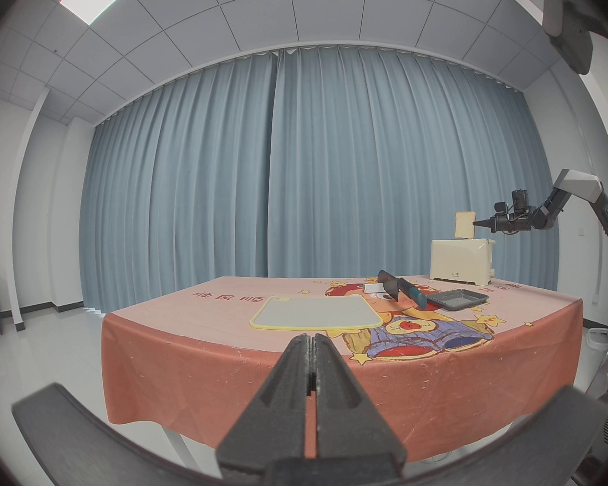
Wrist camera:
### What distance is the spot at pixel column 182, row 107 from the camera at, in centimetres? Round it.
Relative to the camera, the spot at pixel column 182, row 107 sits at a depth of 142 cm.

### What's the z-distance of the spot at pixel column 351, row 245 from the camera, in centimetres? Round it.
Looking through the camera, the spot at pixel column 351, row 245 is about 125 cm away.

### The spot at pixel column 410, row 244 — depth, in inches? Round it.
From the lens, the spot at pixel column 410, row 244 is about 47 in away.

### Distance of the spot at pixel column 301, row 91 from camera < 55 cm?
no

